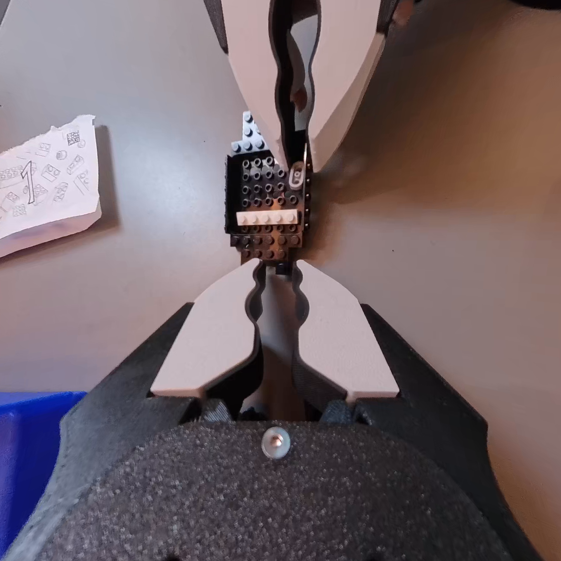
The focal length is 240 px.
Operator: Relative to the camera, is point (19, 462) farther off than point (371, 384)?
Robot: yes
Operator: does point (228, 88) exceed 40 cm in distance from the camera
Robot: no
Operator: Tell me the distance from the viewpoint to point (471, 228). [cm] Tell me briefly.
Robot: Point (471, 228) sits 13.3 cm from the camera.
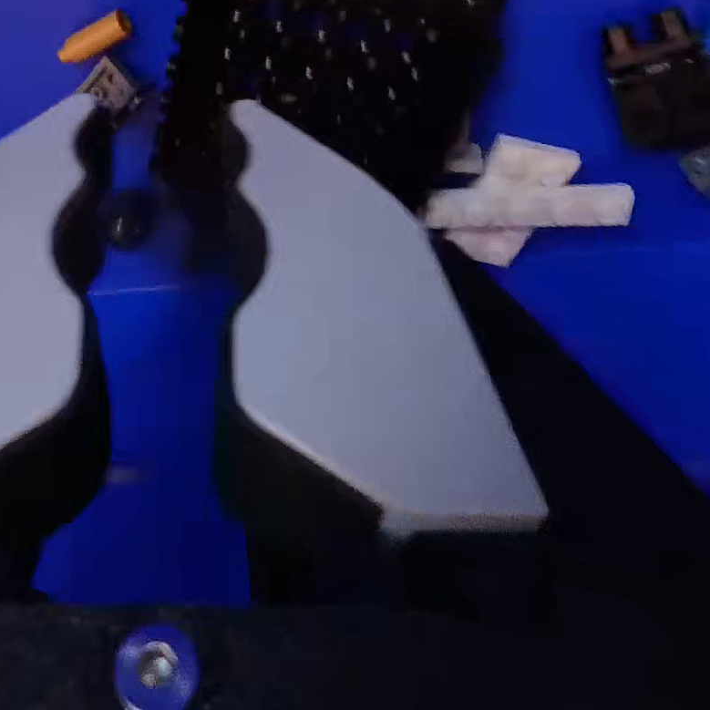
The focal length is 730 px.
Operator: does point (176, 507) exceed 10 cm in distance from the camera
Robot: yes
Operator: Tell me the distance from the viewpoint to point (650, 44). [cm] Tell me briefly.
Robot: Point (650, 44) sits 13.3 cm from the camera.
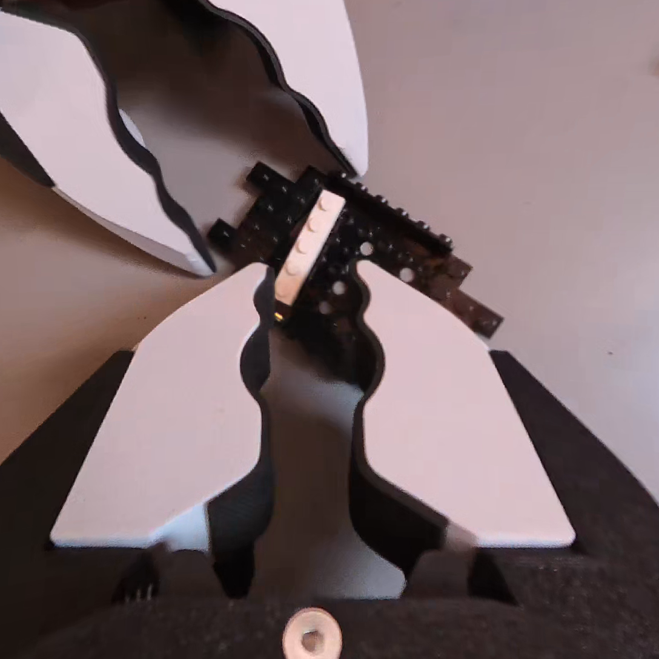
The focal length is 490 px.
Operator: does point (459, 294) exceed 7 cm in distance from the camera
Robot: yes
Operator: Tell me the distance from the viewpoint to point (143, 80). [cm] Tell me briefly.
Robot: Point (143, 80) sits 18.3 cm from the camera.
